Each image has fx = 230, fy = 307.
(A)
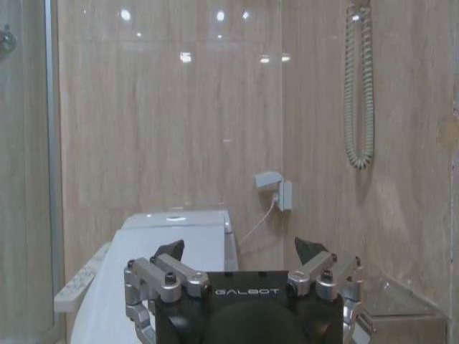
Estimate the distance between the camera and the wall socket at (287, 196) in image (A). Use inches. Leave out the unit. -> 37.7
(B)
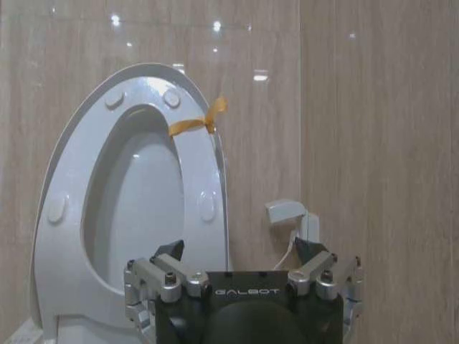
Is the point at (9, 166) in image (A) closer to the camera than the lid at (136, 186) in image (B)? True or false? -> False.
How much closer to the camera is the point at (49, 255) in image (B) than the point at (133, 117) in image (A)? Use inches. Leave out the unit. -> 22.8
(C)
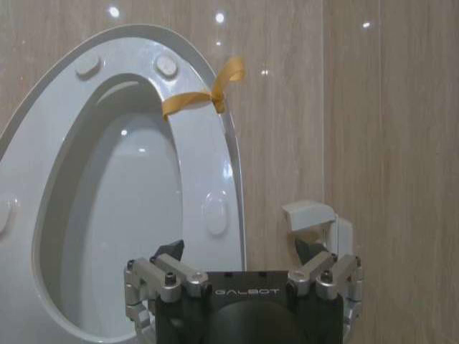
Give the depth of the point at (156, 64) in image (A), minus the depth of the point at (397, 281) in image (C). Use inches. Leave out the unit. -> 21.9
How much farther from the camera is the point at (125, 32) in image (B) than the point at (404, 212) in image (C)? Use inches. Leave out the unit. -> 15.4
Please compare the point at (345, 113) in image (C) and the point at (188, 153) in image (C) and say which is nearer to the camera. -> point at (188, 153) in image (C)
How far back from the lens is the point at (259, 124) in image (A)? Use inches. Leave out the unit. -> 40.5
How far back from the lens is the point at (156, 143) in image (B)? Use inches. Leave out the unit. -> 22.2
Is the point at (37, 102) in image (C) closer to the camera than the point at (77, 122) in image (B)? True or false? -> True.
